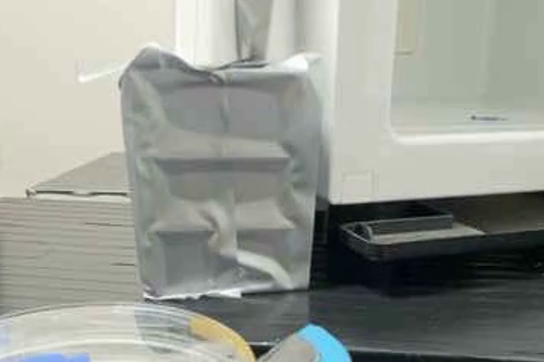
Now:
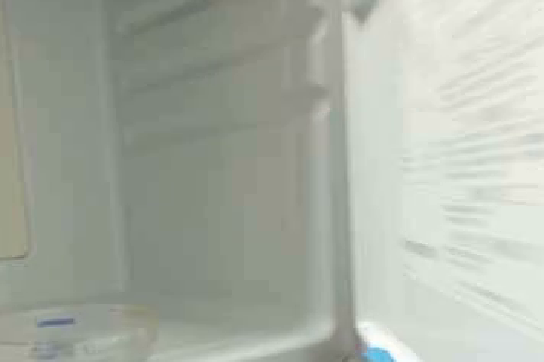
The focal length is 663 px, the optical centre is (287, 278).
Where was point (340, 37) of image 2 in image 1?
out of view
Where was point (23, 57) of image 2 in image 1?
out of view
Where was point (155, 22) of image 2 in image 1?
out of view
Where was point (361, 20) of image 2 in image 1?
out of view
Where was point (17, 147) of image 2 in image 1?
out of view
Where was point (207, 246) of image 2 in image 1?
out of view
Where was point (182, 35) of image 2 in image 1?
out of view
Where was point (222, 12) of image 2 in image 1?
out of view
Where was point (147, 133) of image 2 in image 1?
out of view
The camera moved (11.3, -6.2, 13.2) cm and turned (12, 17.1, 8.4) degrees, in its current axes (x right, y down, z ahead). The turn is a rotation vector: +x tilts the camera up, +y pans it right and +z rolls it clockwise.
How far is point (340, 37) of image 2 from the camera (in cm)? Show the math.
Same point in image 1: out of view, so can't triangulate
Estimated depth ≈ 37.2 cm
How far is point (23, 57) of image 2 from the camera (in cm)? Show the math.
Same point in image 1: out of view, so can't triangulate
Estimated depth ≈ 54.3 cm
